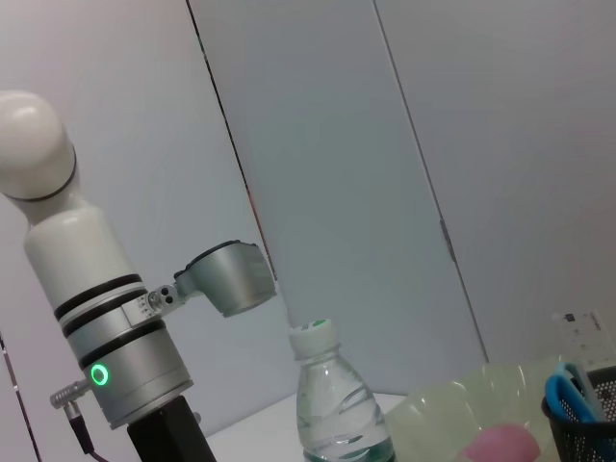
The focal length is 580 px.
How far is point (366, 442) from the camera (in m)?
0.380
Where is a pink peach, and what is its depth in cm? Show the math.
Pixel: (501, 445)
Opposite edges: (471, 442), (537, 442)
Size in pixels = 537 - 471 = 66 px
Physical size ~ 4.9 cm
Distance = focal length * physical size / size in pixels = 580 * 4.9 / 66 = 43.1 cm
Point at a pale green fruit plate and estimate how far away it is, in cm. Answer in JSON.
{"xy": [442, 409], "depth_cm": 56.2}
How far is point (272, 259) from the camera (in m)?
0.950
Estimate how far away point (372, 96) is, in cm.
66.3
